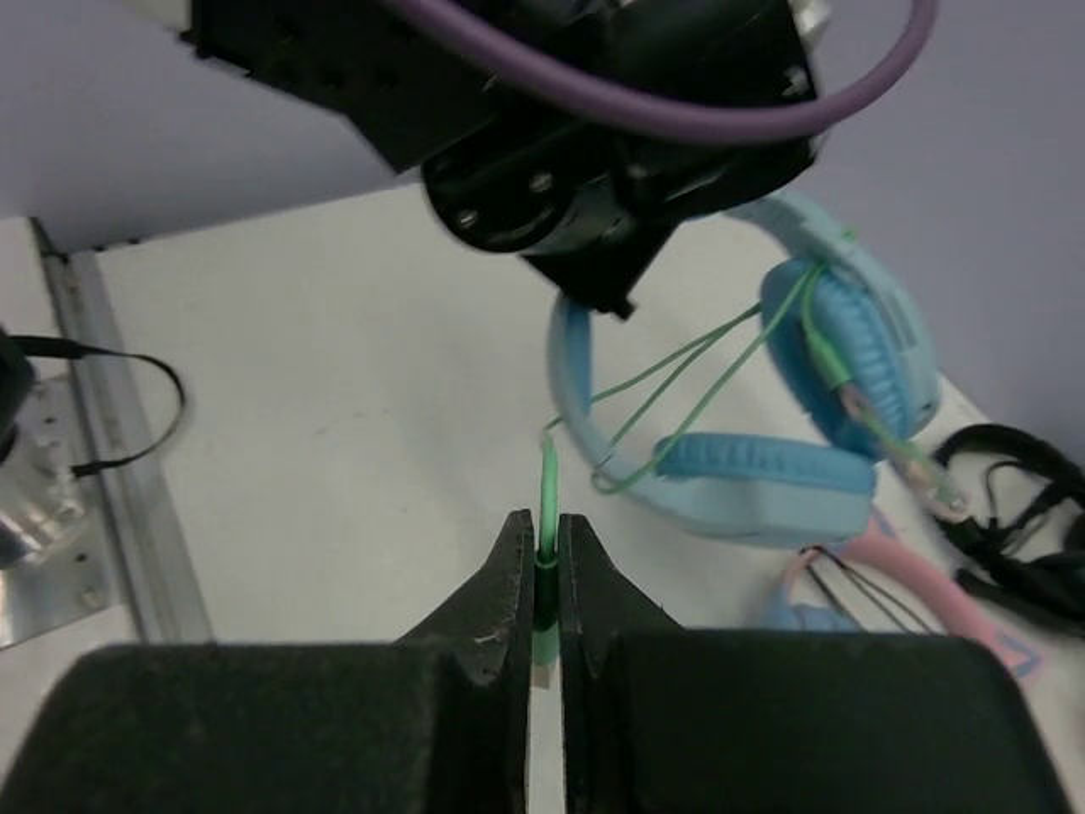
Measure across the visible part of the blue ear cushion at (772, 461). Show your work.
Real span ≈ 10.4 cm
Edge pixels: (668, 452), (874, 471)
Span in the image = √((874 − 668)² + (471 − 452)²) = 207 px
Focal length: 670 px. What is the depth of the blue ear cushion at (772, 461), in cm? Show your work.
Distance = focal length × real span / span in the image = 670 × 10.4 / 207 = 33.7 cm
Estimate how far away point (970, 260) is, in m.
0.619
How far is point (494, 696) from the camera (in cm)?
4.5
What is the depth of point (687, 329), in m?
0.655
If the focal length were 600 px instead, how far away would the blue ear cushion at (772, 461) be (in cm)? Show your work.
Distance = focal length × real span / span in the image = 600 × 10.4 / 207 = 30.1 cm
